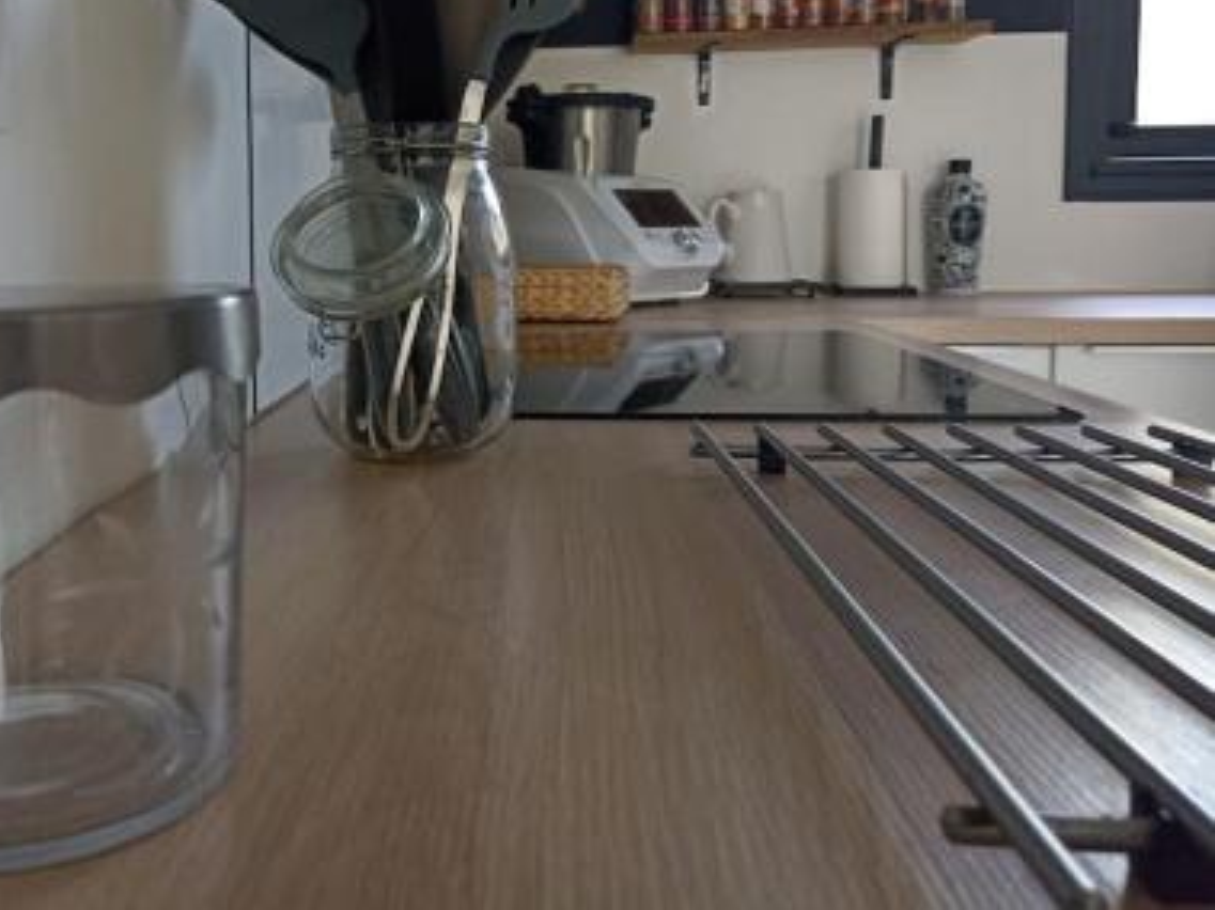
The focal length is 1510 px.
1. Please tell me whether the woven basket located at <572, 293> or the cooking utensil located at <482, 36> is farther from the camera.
the woven basket
